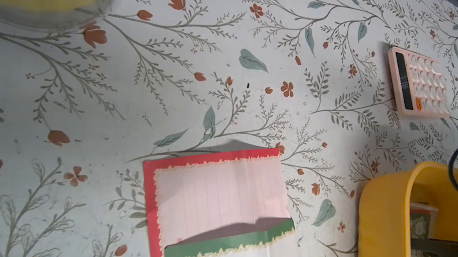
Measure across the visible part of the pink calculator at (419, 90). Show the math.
Physical size ≈ 8.4 cm
Endpoints: (415, 53), (422, 116)
Size in pixels = sqrt((422 - 415)^2 + (116 - 53)^2) = 63 px
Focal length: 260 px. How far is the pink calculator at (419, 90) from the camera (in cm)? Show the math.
Depth = focal length * physical size / size in pixels = 260 * 8.4 / 63 = 34.7 cm
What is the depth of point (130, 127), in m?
0.190
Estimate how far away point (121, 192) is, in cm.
18.1
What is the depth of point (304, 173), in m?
0.259
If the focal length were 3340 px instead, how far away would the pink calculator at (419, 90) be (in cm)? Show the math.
Depth = focal length * physical size / size in pixels = 3340 * 8.4 / 63 = 445.3 cm
